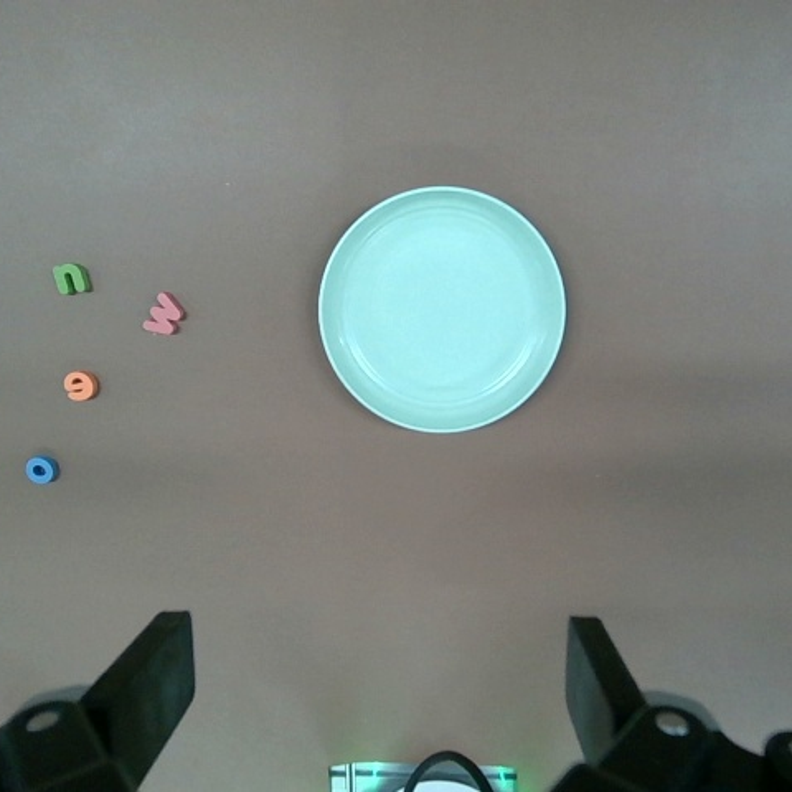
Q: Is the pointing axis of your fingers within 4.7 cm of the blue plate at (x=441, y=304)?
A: No
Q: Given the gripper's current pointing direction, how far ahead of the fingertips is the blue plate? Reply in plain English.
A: Close to 38.2 cm.
